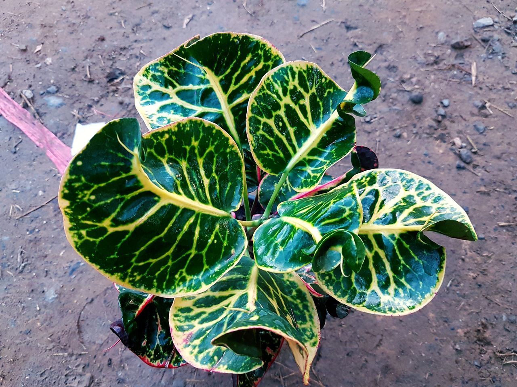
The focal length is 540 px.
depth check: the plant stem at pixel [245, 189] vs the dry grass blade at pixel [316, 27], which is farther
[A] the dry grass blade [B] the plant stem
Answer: [A]
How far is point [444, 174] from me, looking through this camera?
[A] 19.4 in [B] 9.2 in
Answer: [A]
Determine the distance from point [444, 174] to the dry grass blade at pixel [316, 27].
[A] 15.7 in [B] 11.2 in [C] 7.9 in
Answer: [C]
